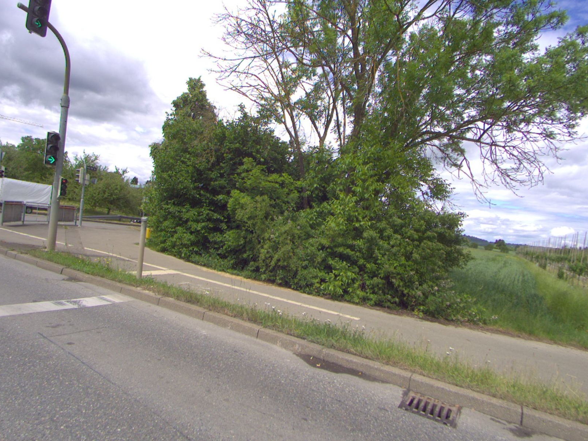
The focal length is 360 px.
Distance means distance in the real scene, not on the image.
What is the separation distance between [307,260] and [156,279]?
4289mm

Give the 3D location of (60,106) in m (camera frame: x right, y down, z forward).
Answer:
(-6.12, -2.88, 9.31)

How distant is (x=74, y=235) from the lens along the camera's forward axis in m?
16.1

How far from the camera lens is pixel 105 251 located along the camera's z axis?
1216 cm

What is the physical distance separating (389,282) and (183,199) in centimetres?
828

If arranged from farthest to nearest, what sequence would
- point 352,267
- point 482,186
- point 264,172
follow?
point 264,172, point 352,267, point 482,186

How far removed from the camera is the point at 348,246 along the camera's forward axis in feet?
36.5

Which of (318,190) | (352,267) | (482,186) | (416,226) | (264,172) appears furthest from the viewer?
(264,172)

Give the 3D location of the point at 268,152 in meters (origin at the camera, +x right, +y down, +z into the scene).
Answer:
(-0.94, -2.43, 13.50)

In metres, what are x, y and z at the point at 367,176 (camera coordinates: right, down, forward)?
(2.33, -1.34, 11.72)

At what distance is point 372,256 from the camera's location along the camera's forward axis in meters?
10.5

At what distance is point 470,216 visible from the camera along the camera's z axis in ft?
34.6

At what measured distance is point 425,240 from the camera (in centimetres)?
1029

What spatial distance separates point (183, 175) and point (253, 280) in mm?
4991

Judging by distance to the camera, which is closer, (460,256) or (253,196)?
(460,256)

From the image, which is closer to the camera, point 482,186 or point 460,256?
point 482,186

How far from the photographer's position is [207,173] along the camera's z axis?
42.6 ft

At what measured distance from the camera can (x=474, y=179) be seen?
990 cm

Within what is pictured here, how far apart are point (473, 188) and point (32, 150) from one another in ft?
220

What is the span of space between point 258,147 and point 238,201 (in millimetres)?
3208

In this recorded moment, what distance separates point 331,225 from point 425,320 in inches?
134

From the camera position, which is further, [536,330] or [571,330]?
[571,330]

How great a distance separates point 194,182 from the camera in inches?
557
